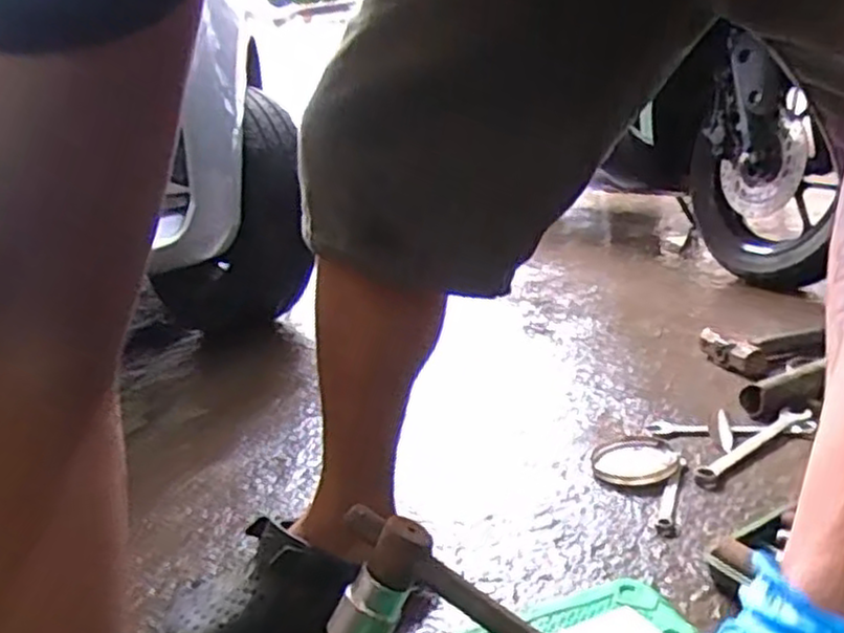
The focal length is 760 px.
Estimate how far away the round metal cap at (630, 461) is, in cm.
97.9
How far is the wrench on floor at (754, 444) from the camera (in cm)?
97.6
